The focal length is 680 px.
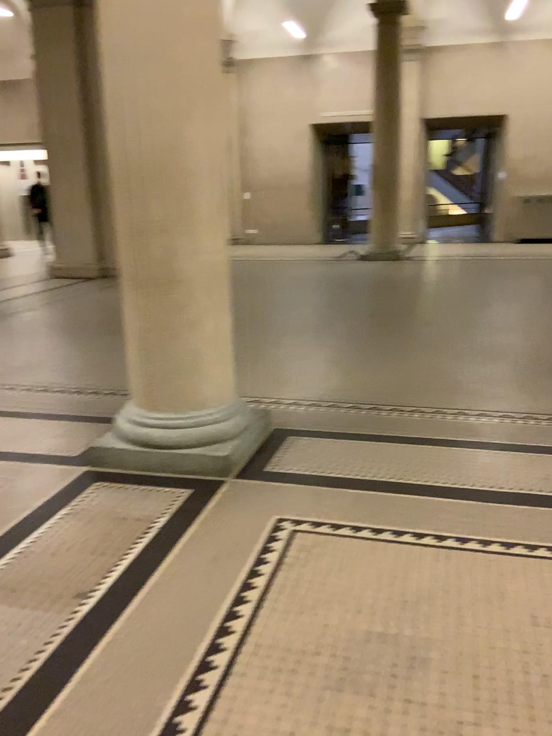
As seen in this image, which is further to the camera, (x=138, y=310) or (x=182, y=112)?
(x=138, y=310)

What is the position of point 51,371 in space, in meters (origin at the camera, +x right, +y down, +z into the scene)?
(-1.62, 0.02, 4.94)

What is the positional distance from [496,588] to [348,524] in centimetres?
65

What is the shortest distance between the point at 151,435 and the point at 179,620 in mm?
1254

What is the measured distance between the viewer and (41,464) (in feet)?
11.2

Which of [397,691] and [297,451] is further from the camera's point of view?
[297,451]

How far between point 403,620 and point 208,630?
60cm

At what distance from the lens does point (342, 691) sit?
1828 mm

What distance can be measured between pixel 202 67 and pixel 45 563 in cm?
210

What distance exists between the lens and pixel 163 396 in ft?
10.7

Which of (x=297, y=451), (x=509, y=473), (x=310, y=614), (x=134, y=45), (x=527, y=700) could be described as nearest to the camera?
(x=527, y=700)

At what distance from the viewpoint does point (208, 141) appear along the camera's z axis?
118 inches

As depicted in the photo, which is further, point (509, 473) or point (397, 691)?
point (509, 473)

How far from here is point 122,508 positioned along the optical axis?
9.54 ft

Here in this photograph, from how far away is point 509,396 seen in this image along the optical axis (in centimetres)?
418

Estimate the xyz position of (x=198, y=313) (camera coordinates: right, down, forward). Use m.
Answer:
(-0.36, -0.25, 3.19)

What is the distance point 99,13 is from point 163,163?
681mm

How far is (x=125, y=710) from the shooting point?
5.86ft

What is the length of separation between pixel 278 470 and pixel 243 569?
885 mm

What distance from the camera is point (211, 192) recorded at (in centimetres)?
306

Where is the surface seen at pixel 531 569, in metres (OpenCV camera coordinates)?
(0.89, 0.70, 2.35)

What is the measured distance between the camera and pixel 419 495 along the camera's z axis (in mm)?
2948

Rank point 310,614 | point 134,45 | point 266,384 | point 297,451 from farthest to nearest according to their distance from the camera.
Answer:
point 266,384, point 297,451, point 134,45, point 310,614
